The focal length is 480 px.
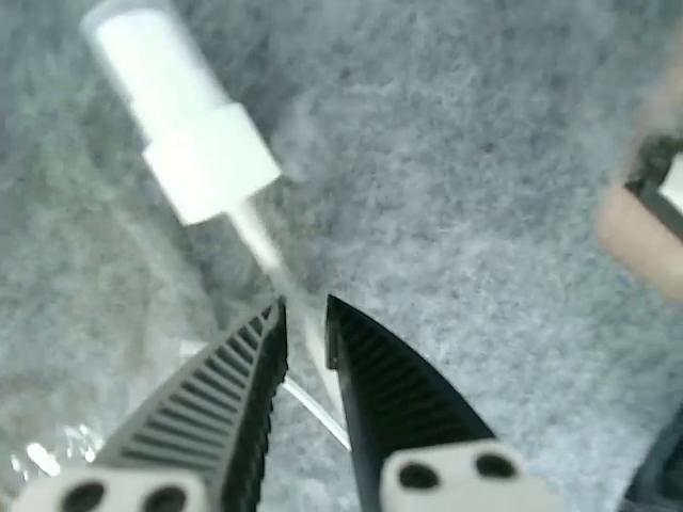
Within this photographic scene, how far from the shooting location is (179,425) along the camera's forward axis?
8.8 centimetres

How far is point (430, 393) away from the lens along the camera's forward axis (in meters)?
0.095

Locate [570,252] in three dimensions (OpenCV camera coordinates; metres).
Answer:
(0.063, -0.002, 0.131)

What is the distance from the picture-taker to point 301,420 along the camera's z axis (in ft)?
0.514

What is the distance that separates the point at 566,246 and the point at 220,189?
9.2cm

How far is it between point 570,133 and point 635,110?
15 millimetres

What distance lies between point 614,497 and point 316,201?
153 millimetres

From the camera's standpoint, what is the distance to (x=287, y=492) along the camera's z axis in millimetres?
172

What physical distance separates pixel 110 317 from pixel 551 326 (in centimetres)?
12.9

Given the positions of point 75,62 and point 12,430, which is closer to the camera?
point 75,62

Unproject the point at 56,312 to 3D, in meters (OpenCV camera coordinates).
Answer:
(-0.083, 0.015, 0.141)

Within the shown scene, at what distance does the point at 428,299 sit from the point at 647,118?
0.226 ft

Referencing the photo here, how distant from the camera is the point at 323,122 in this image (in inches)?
4.57

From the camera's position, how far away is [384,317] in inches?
5.51

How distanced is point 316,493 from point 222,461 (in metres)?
0.104

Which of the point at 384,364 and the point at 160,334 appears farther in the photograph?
the point at 160,334

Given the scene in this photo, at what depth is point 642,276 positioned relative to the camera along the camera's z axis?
13.4 centimetres

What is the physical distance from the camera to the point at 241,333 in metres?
0.114

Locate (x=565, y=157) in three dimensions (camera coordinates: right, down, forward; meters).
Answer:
(0.056, -0.025, 0.119)

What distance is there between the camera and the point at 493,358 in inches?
5.74

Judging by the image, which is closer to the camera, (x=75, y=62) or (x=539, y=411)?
(x=75, y=62)
